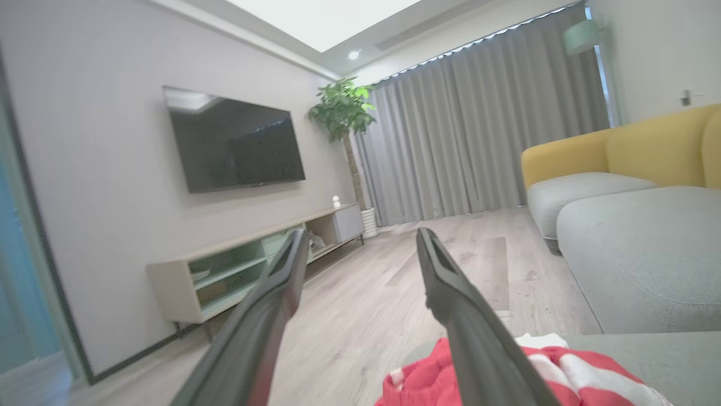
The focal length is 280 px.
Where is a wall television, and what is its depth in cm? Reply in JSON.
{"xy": [236, 144], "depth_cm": 218.6}
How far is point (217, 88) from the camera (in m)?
2.22
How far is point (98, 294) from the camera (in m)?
1.42
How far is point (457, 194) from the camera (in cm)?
360.7
